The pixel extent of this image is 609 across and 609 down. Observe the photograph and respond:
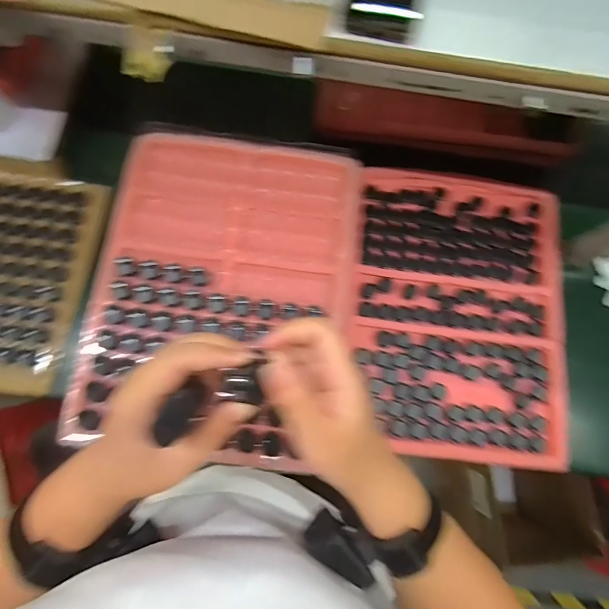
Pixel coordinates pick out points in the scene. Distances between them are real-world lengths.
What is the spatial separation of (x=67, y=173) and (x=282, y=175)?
0.410 m

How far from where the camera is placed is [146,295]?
1.776 feet

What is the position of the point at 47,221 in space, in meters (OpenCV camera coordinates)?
(-0.462, -0.149, 0.655)

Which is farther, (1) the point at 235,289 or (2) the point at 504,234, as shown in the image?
(2) the point at 504,234

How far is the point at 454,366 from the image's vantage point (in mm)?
617

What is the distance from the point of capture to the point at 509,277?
0.664m

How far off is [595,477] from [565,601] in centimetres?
57.0

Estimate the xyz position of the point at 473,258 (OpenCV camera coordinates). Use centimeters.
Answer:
(31.2, -8.5, 67.2)

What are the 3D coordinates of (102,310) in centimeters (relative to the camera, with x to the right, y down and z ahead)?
(-29.6, 0.9, 53.5)

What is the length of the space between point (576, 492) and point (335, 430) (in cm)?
108.7

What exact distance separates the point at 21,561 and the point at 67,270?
0.526m

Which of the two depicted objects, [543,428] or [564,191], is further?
[564,191]

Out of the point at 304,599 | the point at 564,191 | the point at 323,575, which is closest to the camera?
the point at 304,599

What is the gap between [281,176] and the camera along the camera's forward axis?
0.601 meters

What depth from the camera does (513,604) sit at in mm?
272

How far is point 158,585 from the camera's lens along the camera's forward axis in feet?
0.700

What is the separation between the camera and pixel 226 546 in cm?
25.8

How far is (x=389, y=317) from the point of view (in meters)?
0.639

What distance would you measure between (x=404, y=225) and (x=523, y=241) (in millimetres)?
221

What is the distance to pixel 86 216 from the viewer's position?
2.157 ft

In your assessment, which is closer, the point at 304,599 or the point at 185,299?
the point at 304,599

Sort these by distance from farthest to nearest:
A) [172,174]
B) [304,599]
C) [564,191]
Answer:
[564,191] > [172,174] > [304,599]

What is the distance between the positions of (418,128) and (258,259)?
1.463 ft
